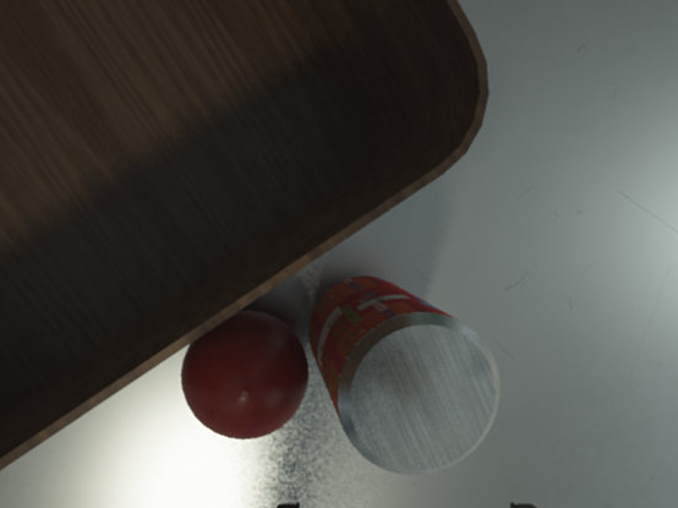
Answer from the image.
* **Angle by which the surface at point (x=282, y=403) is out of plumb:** 54°
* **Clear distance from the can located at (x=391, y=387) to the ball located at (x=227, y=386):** 0.4 cm
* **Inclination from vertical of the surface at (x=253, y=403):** 79°
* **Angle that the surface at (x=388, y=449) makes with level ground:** 0°
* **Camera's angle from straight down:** 10°
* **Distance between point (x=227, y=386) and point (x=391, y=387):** 8.7 cm
